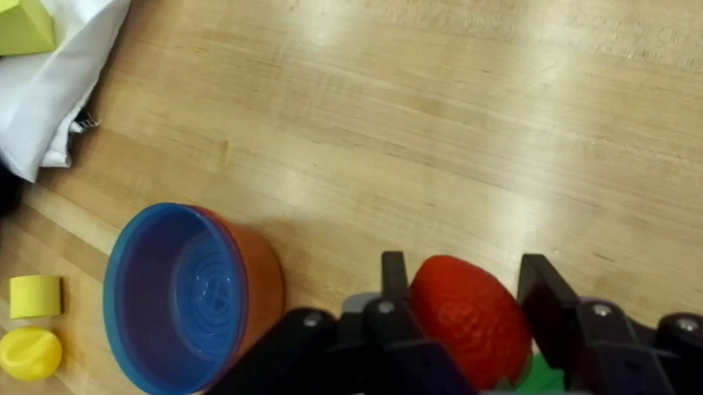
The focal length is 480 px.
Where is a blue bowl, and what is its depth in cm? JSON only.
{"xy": [159, 299], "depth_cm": 34.2}
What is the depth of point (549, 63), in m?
0.253
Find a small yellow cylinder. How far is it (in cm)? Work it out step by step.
Position in the image: (35, 296)
Opposite edges: (35, 275), (36, 318)
Size in pixels = √((36 - 35)² + (318 - 275)²) = 43 px
True size ≈ 3.8 cm
Distance from the camera = focal length × true size / size in pixels = 480 × 3.8 / 43 = 42.4 cm
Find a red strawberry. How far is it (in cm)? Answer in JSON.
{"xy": [467, 316], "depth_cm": 14.5}
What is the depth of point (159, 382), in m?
0.301
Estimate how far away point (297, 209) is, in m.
0.325
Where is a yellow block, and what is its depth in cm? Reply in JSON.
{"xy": [7, 28], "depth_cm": 42.1}
